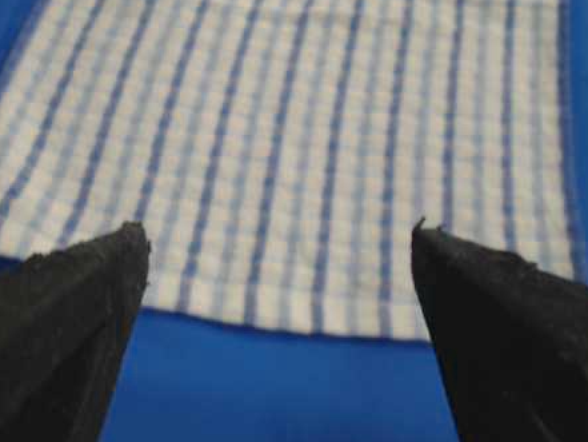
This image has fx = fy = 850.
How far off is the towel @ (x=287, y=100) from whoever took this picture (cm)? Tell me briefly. 40 cm from the camera.
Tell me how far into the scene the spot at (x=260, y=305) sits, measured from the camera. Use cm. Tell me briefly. The camera is 33 cm from the spot at (x=260, y=305).
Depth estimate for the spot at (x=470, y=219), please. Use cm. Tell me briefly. The spot at (x=470, y=219) sits about 36 cm away.
